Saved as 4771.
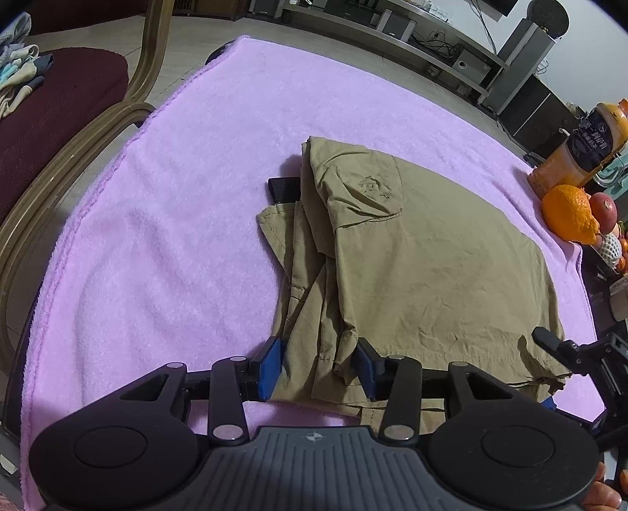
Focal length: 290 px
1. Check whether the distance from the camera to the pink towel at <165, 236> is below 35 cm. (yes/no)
yes
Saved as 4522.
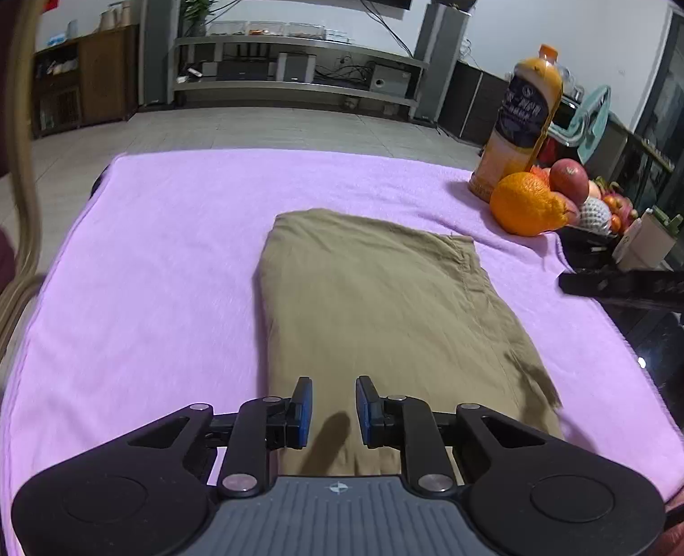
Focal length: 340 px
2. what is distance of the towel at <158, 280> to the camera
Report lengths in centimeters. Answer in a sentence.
The towel at <158, 280> is at a depth of 26.6 cm.
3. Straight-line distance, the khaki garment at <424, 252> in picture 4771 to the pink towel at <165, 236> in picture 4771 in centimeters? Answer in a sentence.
The actual distance between the khaki garment at <424, 252> in picture 4771 and the pink towel at <165, 236> in picture 4771 is close to 17.3 cm.
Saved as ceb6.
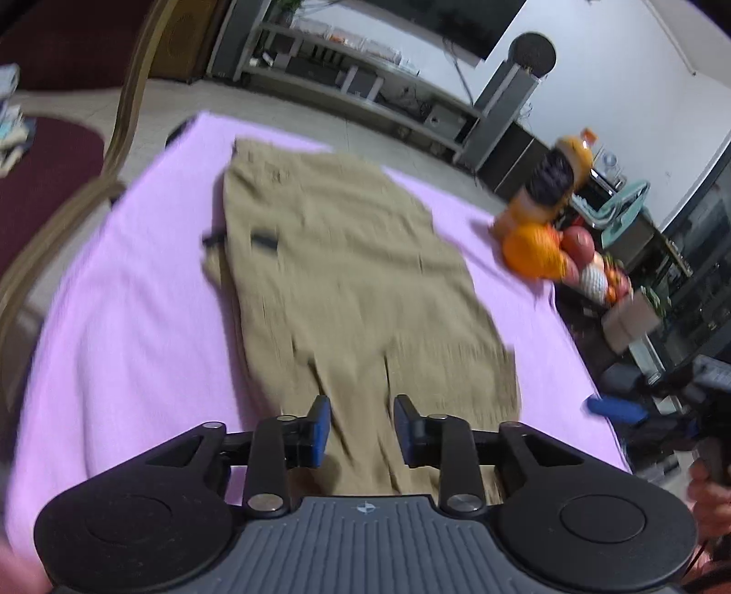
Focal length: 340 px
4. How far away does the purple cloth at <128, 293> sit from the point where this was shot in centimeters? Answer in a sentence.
From where the picture was taken, the purple cloth at <128, 293> is about 23.8 cm away.
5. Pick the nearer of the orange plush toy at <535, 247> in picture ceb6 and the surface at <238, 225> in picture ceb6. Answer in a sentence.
Between the orange plush toy at <535, 247> in picture ceb6 and the surface at <238, 225> in picture ceb6, the one more in the foreground is the surface at <238, 225> in picture ceb6.
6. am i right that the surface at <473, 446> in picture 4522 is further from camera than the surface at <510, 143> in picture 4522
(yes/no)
no
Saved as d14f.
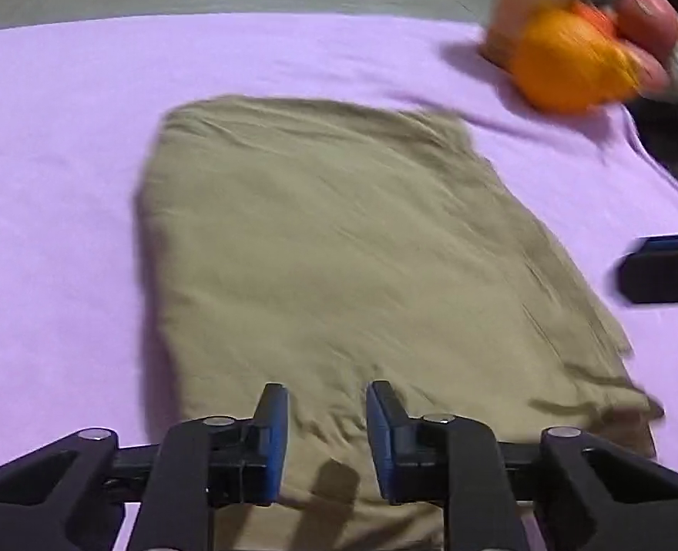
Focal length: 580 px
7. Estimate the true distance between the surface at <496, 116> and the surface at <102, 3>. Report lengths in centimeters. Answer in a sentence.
Measured point to point, the surface at <496, 116> and the surface at <102, 3> are 150.0 cm apart.
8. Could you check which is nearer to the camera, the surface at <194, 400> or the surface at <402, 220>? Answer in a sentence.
Between the surface at <402, 220> and the surface at <194, 400>, the nearer to the camera turns out to be the surface at <194, 400>.
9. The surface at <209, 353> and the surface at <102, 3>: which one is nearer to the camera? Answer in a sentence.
Comparing how far the surface at <209, 353> and the surface at <102, 3> are from the camera, the nearer is the surface at <209, 353>.
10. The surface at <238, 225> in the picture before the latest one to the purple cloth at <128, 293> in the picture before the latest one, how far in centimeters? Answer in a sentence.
The vector from the surface at <238, 225> in the picture before the latest one to the purple cloth at <128, 293> in the picture before the latest one has a length of 12.6 cm.
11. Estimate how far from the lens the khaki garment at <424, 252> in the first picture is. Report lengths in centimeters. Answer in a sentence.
In camera coordinates, the khaki garment at <424, 252> in the first picture has a depth of 18.8 cm.
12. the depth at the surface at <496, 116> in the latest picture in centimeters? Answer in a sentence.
The surface at <496, 116> in the latest picture has a depth from the camera of 47.0 cm.
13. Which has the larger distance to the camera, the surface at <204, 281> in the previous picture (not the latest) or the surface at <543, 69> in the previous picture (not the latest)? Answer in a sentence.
Of the surface at <204, 281> in the previous picture (not the latest) and the surface at <543, 69> in the previous picture (not the latest), the more remote from the camera is the surface at <543, 69> in the previous picture (not the latest).
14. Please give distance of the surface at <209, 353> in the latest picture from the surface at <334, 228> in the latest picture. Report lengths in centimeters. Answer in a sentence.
Between the surface at <209, 353> in the latest picture and the surface at <334, 228> in the latest picture, the distance is 10.2 cm.
